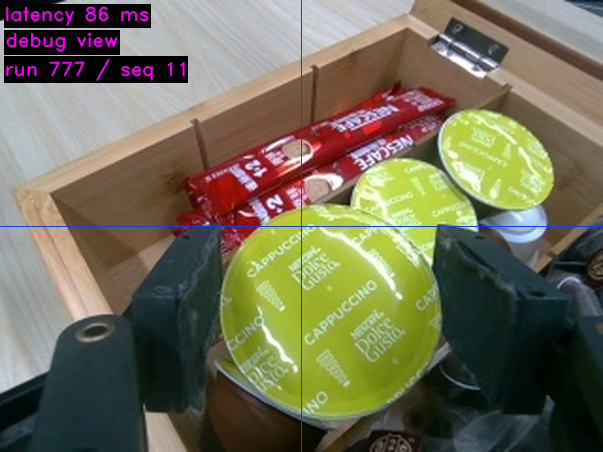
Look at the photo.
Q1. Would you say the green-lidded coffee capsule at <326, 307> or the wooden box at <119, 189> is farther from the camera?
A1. the wooden box

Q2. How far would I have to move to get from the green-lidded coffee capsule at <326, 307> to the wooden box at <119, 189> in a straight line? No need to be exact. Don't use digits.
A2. thirteen centimetres

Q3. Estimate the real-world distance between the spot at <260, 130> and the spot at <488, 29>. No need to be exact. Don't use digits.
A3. thirteen centimetres

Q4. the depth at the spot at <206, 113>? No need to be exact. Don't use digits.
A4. nineteen centimetres

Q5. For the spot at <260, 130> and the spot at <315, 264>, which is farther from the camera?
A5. the spot at <260, 130>

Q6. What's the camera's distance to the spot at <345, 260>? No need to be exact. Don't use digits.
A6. nine centimetres

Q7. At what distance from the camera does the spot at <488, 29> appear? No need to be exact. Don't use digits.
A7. twenty-two centimetres

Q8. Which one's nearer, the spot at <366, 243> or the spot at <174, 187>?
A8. the spot at <366, 243>

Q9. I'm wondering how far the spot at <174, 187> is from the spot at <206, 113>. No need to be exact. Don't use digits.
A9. four centimetres

